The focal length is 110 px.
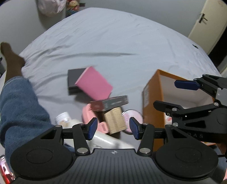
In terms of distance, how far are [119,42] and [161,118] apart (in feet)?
1.15

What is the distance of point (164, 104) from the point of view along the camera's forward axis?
15.8 cm

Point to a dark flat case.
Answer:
(73, 80)

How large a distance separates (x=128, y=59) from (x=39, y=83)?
29.9 centimetres

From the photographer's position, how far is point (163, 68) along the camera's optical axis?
14.34 inches

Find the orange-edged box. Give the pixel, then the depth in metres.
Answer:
(150, 99), 0.242 metres

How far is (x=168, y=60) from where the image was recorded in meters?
0.40

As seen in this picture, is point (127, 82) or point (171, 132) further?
point (127, 82)

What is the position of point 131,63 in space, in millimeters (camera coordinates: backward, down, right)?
(-348, -98, 59)

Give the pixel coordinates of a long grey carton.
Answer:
(110, 104)

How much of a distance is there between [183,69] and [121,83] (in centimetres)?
31.3

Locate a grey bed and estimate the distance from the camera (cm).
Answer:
[113, 42], 40.3 cm

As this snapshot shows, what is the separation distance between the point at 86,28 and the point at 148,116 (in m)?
0.50

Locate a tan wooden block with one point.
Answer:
(114,120)

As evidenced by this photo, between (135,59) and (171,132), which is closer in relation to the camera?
(171,132)

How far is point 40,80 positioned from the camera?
264 mm

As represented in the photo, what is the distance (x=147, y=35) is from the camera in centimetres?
50.3

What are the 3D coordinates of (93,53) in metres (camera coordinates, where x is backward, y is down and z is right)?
(-0.343, -0.131, -0.067)

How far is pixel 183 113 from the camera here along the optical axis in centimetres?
12.2

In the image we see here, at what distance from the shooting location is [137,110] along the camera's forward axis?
0.27 m

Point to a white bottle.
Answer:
(63, 119)

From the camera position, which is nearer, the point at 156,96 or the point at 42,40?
the point at 156,96

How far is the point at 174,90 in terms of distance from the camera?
0.28m
